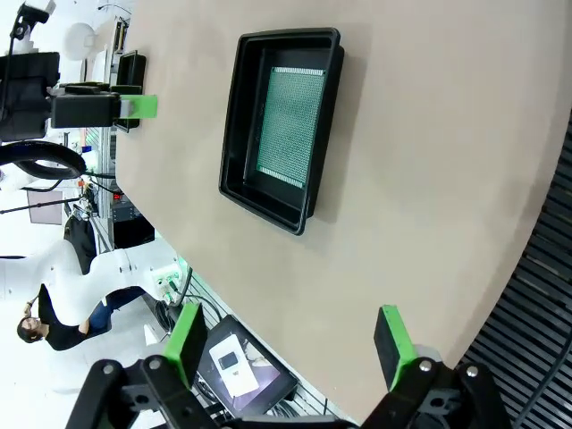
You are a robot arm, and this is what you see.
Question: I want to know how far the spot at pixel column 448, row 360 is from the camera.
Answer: Roughly 23.0 cm from the viewpoint.

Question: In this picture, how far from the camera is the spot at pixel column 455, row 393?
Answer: That's 8.2 cm.

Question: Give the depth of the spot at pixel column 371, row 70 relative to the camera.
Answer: The spot at pixel column 371, row 70 sits about 24.5 cm away.

